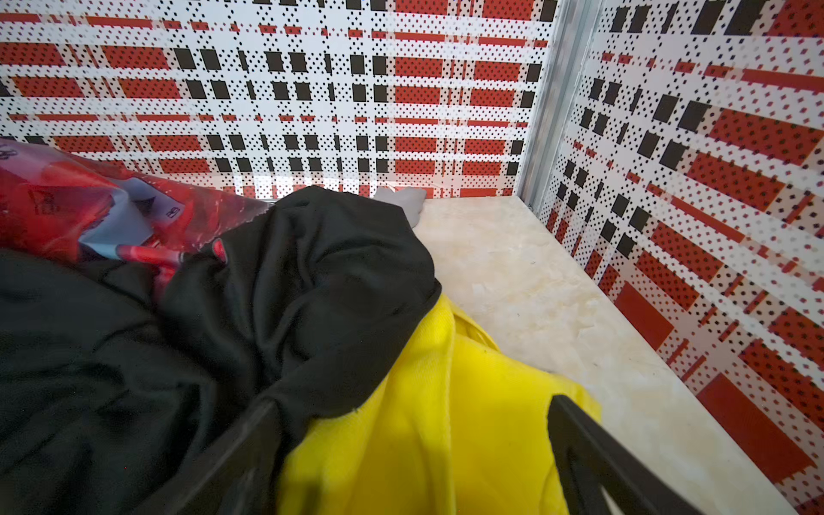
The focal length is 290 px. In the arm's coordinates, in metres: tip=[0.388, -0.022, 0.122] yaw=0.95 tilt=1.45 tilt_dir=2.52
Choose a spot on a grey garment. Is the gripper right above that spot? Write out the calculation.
Grey garment: pixel (416, 194)
Going straight down, the gripper lands: below the picture
Gap right in the picture ≈ 0.010 m
Gap up in the picture ≈ 0.385 m
Picture right, in the arm's axes = (cos(yaw), sin(yaw)) = (cos(0.95), sin(0.95)) = (0.582, 0.813)
Picture up, in the arm's axes = (-sin(yaw), cos(yaw)) = (-0.813, 0.582)
Move = gap right × picture right + gap up × picture up = 0.010 × (0.582, 0.813) + 0.385 × (-0.813, 0.582) = (-0.307, 0.232) m
Target = tip + move = (0.388, -0.022) + (-0.307, 0.232) = (0.081, 0.210) m
Distance to move = √((-0.307)² + 0.232²) = 0.385 m
Lined up (within 0.02 m)? 0.385 ≥ 0.02, so no
